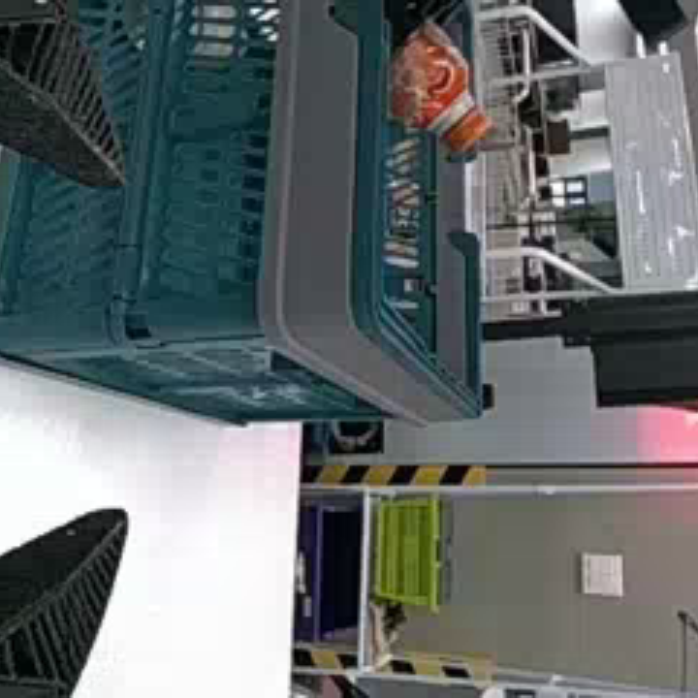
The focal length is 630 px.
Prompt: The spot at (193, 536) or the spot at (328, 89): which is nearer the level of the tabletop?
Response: The spot at (193, 536).

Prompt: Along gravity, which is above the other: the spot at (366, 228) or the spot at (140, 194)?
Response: The spot at (366, 228).

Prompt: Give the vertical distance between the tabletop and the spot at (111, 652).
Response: Approximately 0.000 m.

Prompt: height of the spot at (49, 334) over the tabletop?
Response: Approximately 0.058 m.

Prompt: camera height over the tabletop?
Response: Approximately 0.323 m.

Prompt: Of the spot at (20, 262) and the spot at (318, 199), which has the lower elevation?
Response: The spot at (20, 262).

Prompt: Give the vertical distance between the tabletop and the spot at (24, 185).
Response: Approximately 0.018 m.

